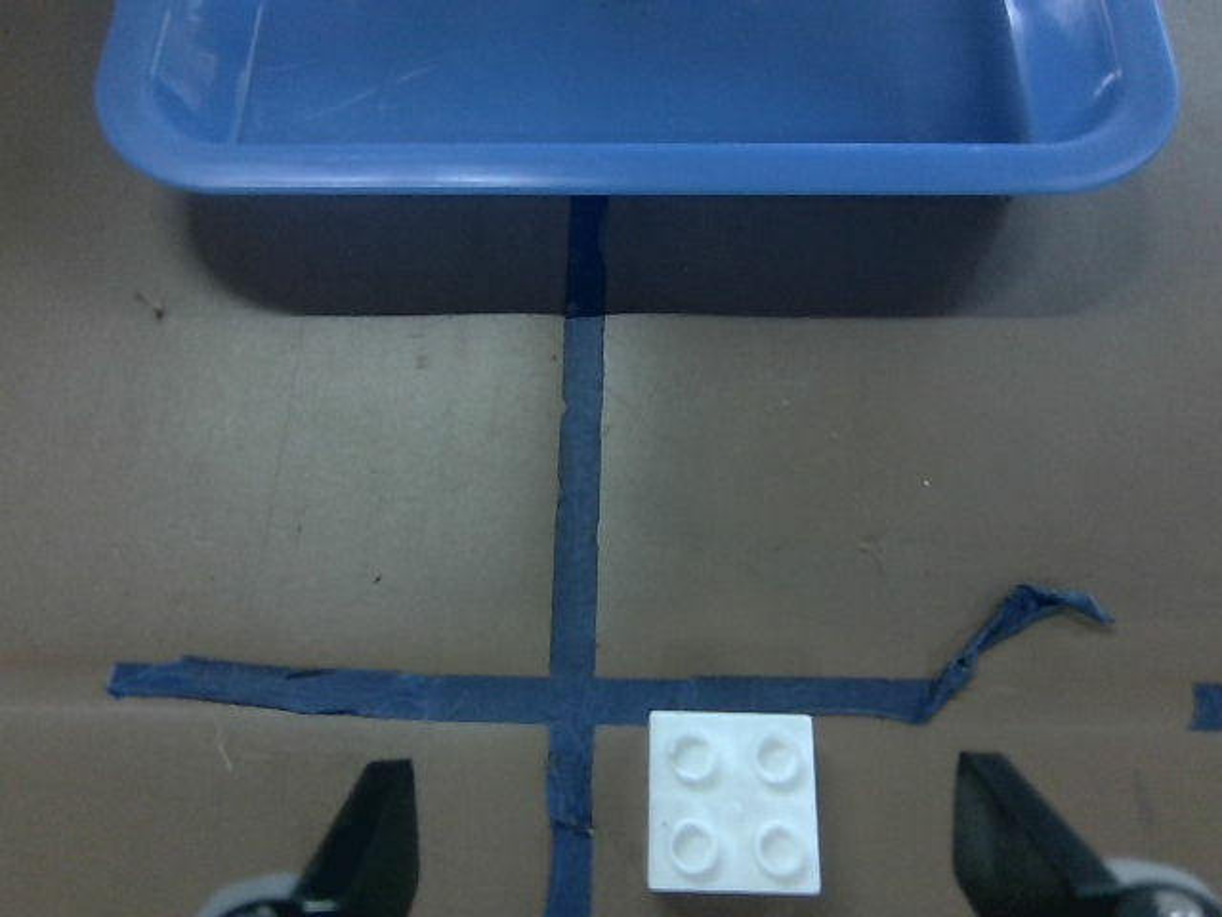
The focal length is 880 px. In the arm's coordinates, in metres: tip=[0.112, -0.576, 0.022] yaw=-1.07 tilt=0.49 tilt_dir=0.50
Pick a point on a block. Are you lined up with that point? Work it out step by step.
Block: at (732, 774)
Spot straight below the gripper: (678, 787)
Offset right in the image: about 0.010 m
Offset up in the image: about 0.002 m
Image right, in the arm's axes = (cos(yaw), sin(yaw)) = (cos(-1.07), sin(-1.07)) = (0.480, -0.877)
Image up, in the arm's axes = (-sin(yaw), cos(yaw)) = (0.877, 0.480)
Move = offset right * image right + offset up * image up = 0.010 * (0.480, -0.877) + 0.002 * (0.877, 0.480) = (0.007, -0.008) m
Target = tip + move = (0.112, -0.576) + (0.007, -0.008) = (0.119, -0.584) m
Length of the move = sqrt(0.007^2 + (-0.008)^2) = 0.011 m
Lined up (within 0.02 m)? 0.011 < 0.02, so yes
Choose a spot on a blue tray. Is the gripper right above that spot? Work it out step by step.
Blue tray: at (451, 96)
Spot straight below the gripper: (678, 787)
Offset right in the image: about -0.057 m
Offset up in the image: about 0.187 m
Image right, in the arm's axes = (cos(yaw), sin(yaw)) = (cos(-1.07), sin(-1.07)) = (0.480, -0.877)
Image up, in the arm's axes = (-sin(yaw), cos(yaw)) = (0.877, 0.480)
Move = offset right * image right + offset up * image up = -0.057 * (0.480, -0.877) + 0.187 * (0.877, 0.480) = (0.137, 0.140) m
Target = tip + move = (0.112, -0.576) + (0.137, 0.140) = (0.249, -0.436) m
Length of the move = sqrt(0.137^2 + 0.140^2) = 0.196 m
Lined up (within 0.02 m)? 0.196 >= 0.02, so no
